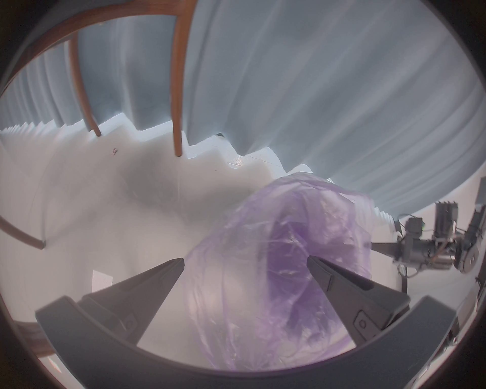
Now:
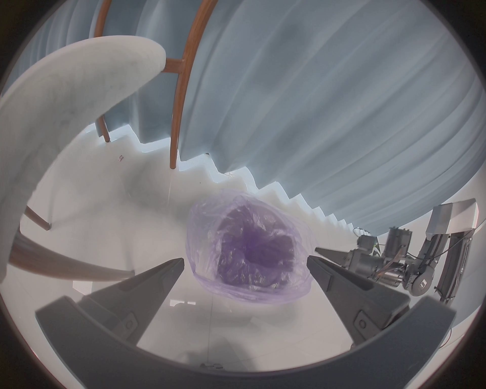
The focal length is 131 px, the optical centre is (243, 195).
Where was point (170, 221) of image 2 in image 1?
[182, 222]
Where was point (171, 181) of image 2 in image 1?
[179, 171]
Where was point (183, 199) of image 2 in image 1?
[197, 192]
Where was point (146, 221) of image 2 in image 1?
[151, 225]
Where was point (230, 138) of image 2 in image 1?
[251, 108]
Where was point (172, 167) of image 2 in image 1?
[178, 154]
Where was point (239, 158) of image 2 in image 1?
[263, 135]
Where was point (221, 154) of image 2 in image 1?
[238, 132]
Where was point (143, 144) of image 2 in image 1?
[141, 132]
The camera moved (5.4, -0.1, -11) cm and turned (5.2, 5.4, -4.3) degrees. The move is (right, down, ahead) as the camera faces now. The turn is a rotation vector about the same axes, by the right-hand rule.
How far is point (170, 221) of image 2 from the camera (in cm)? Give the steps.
Match in image 1: (182, 222)
Lens distortion: too large to triangulate
Depth ≈ 42.2 cm
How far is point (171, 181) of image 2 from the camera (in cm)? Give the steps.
Match in image 1: (179, 171)
Lens distortion: too large to triangulate
Depth ≈ 48.2 cm
